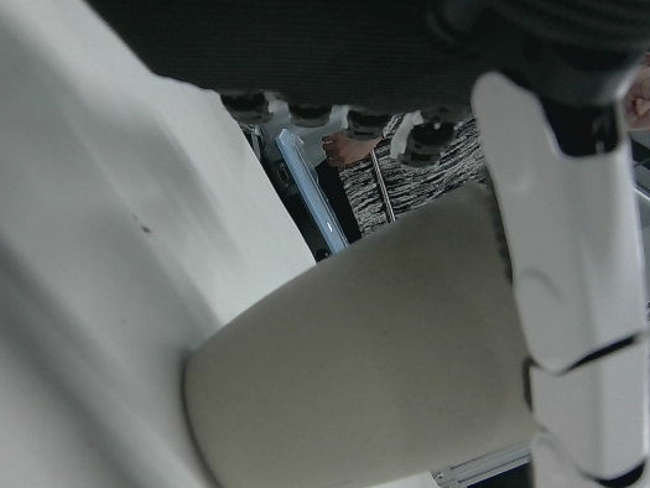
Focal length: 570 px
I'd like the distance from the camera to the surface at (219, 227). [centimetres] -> 29.9cm
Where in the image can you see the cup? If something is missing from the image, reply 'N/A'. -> (370, 375)
